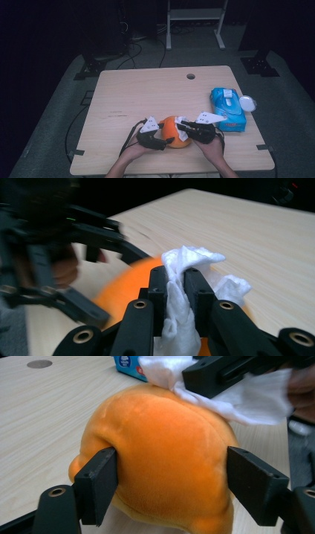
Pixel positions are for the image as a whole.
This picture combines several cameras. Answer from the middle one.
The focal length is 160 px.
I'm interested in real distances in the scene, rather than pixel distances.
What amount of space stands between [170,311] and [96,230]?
12.3 centimetres

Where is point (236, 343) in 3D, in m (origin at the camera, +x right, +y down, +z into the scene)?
(0.023, 0.023, 0.047)

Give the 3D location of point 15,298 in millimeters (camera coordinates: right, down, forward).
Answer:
(-92, 21, 105)

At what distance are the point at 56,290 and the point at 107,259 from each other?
0.224 m

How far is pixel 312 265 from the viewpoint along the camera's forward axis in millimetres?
253

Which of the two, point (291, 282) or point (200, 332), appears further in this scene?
point (291, 282)

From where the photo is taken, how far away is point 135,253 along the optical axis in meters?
0.167

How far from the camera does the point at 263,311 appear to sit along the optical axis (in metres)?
0.205

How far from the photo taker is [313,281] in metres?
0.231

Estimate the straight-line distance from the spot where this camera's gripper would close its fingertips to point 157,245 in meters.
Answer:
0.244

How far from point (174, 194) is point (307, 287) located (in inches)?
19.94

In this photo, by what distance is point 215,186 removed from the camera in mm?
1332

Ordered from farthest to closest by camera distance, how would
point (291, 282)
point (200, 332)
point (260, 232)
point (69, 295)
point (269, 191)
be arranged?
1. point (269, 191)
2. point (260, 232)
3. point (291, 282)
4. point (69, 295)
5. point (200, 332)

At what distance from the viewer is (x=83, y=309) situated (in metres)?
0.110

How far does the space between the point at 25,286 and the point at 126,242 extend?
0.094m

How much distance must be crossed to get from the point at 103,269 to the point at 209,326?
0.273m

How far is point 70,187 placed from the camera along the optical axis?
14.0cm

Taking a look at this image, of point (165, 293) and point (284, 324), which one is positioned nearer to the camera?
point (165, 293)

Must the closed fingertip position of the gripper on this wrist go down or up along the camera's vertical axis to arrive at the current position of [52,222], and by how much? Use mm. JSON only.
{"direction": "up", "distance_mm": 48}

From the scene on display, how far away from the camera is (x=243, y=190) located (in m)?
1.405

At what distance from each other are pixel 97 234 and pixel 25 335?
1.203 m

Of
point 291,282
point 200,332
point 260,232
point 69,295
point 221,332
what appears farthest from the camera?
point 260,232

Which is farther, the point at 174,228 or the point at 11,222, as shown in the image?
the point at 174,228

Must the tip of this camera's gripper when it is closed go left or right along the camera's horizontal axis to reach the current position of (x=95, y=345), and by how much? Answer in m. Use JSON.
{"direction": "left", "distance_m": 0.028}

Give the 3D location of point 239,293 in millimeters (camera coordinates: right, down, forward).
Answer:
(46, 15, 90)

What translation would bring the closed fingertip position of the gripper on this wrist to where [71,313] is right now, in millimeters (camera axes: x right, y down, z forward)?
(-70, 27, 3)

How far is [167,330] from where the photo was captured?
0.250 feet
